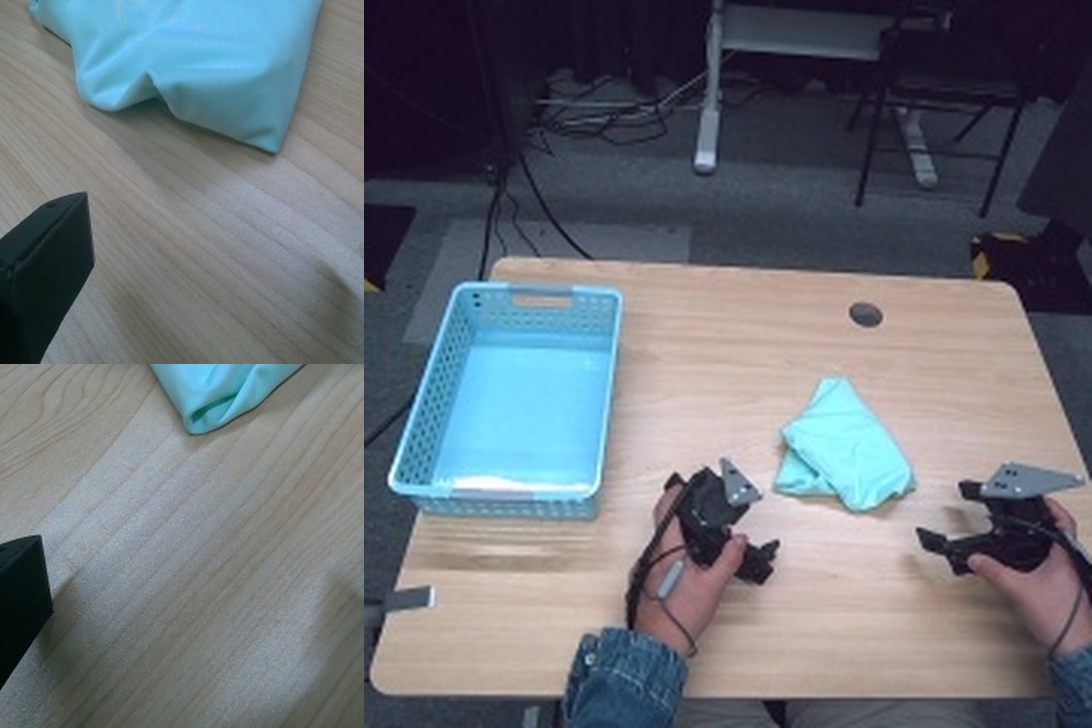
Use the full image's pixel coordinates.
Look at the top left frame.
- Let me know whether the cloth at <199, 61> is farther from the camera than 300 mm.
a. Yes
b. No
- b
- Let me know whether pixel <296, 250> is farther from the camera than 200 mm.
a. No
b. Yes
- a
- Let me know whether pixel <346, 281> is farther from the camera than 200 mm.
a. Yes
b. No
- b
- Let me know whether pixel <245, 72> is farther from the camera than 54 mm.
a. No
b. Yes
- b
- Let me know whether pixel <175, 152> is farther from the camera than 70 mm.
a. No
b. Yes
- b
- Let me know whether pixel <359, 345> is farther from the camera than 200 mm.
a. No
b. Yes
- a
